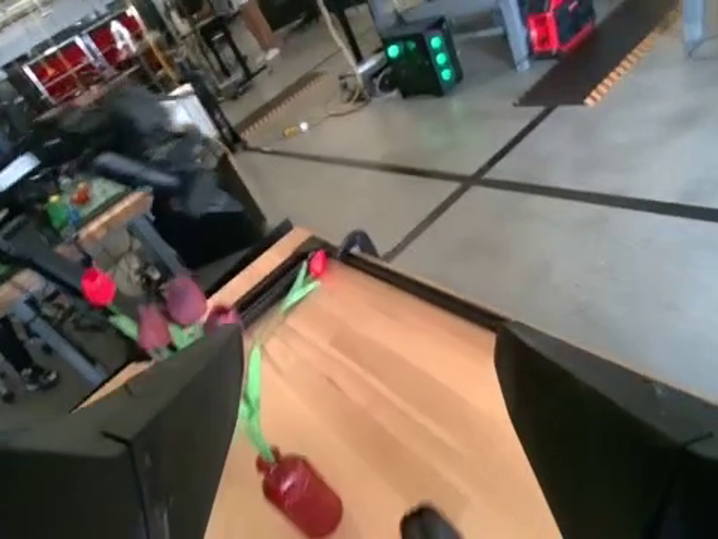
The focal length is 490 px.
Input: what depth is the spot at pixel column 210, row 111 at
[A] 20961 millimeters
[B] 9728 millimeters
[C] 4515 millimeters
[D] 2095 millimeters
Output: [C] 4515 millimeters
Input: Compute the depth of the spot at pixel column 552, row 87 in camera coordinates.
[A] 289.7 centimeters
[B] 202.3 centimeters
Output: [A] 289.7 centimeters
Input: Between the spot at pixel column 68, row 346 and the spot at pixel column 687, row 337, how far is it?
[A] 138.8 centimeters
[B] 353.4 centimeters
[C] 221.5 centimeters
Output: [C] 221.5 centimeters
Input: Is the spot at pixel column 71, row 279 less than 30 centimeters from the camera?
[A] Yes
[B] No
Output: [B] No
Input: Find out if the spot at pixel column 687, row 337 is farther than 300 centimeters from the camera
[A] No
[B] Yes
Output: [A] No
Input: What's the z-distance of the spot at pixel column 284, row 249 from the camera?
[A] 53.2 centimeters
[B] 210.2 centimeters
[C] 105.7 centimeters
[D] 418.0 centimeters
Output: [C] 105.7 centimeters
